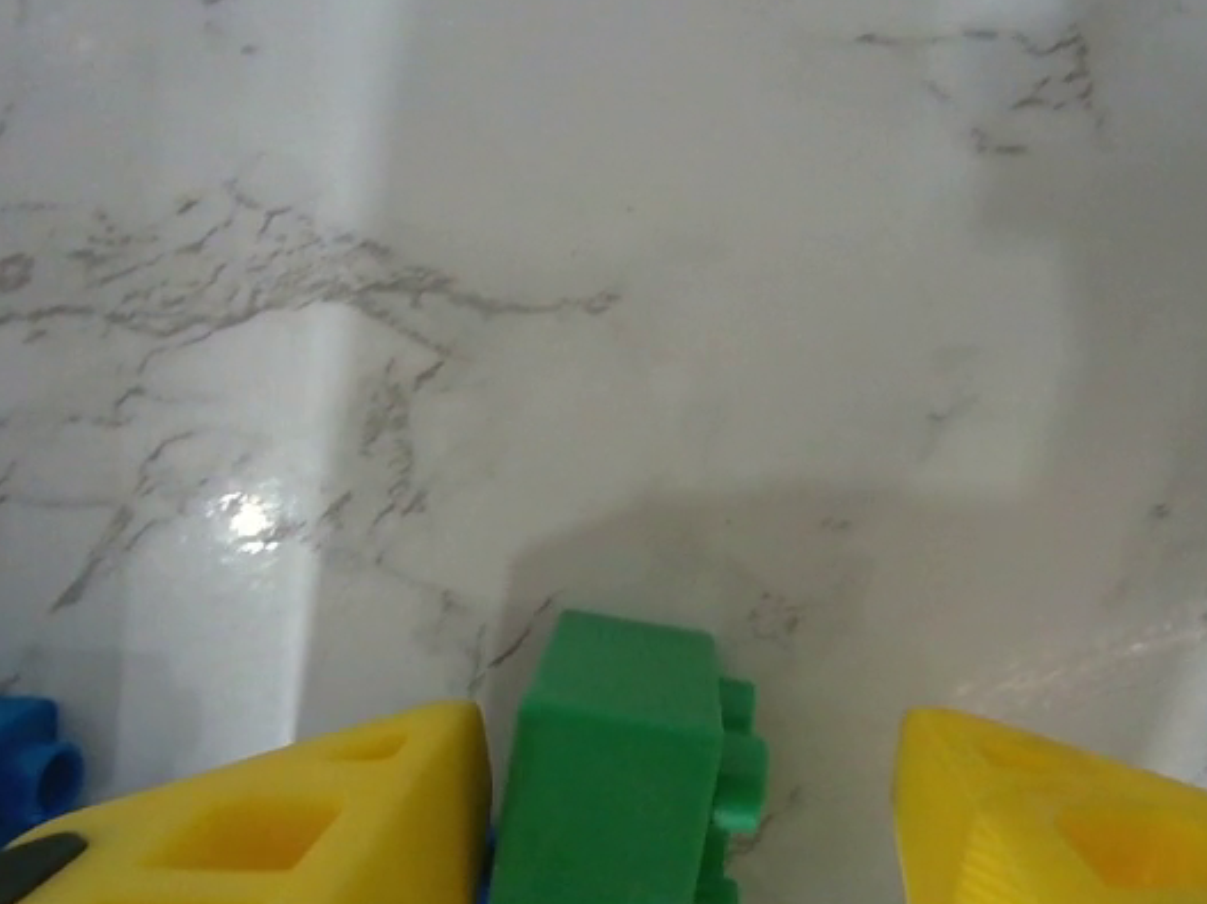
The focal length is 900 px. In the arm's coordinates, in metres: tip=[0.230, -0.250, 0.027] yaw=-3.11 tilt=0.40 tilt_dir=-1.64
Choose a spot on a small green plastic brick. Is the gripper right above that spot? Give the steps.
Small green plastic brick: pixel (608, 809)
Spot straight below the gripper: (693, 751)
Error right in the picture ≈ -0.008 m
Error up in the picture ≈ 0.001 m
Picture right, in the arm's axes = (cos(yaw), sin(yaw)) = (cos(-3.11), sin(-3.11)) = (-1.000, -0.032)
Picture up, in the arm's axes = (-sin(yaw), cos(yaw)) = (0.032, -1.000)
Move = error right * picture right + error up * picture up = -0.008 * (-1.000, -0.032) + 0.001 * (0.032, -1.000) = (0.008, -0.001) m
Target = tip + move = (0.230, -0.250) + (0.008, -0.001) = (0.238, -0.251) m
Length of the move = sqrt(0.008^2 + (-0.001)^2) = 0.008 m
Lined up (within 0.02 m)? 0.008 < 0.02, so yes
